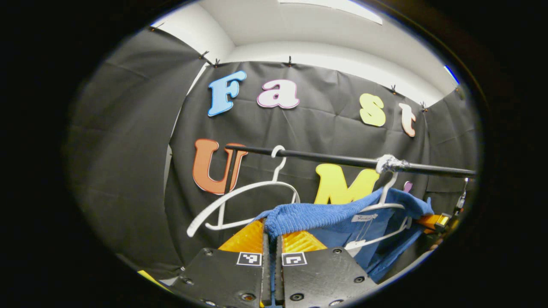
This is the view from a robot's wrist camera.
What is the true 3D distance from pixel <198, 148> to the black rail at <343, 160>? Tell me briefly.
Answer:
Straight line: 63.3 centimeters.
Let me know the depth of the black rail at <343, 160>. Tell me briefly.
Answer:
About 19.7 centimeters.
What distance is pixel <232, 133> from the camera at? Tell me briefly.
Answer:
It's 61.3 centimeters away.
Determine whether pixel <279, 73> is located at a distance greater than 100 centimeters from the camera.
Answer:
No
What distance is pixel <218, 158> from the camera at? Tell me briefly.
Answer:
Close to 59.9 centimeters.
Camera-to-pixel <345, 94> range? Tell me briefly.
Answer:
59.0 centimeters, roughly.
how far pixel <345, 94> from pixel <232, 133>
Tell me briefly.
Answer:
Roughly 63.6 centimeters in a straight line.
